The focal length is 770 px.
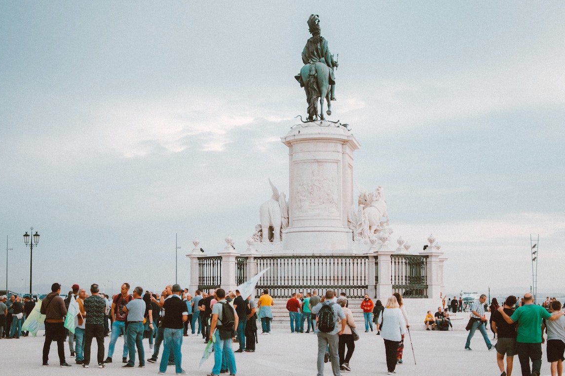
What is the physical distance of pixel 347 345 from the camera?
45.9 ft

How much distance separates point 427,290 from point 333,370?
17740mm

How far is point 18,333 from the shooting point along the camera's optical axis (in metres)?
24.5

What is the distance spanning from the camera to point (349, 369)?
14.1 metres

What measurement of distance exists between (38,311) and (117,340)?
19.2ft

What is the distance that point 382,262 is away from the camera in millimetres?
28940

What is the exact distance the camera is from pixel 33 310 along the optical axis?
16164mm

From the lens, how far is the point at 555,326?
12.6 m

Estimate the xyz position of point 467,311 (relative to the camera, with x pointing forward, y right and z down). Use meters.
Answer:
(53.73, 12.89, 8.60)

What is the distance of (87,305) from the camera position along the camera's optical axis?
48.6 feet

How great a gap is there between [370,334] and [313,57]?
48.2ft

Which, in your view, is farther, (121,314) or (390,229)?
(390,229)

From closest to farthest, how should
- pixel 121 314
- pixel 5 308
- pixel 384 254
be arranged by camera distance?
pixel 121 314
pixel 5 308
pixel 384 254

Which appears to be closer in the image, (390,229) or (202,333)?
(202,333)

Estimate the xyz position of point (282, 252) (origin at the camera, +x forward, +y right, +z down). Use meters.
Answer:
(31.30, -0.02, 2.61)

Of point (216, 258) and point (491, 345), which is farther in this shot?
point (216, 258)

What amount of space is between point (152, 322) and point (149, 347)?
3.12m

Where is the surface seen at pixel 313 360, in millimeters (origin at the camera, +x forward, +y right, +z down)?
(15959, 634, 3577)

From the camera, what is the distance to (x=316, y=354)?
17.1 meters

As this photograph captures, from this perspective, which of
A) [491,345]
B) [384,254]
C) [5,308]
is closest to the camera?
[491,345]

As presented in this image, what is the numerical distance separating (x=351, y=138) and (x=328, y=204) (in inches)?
119

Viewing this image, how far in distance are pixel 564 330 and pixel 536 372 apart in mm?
1172

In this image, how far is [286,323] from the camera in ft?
94.8
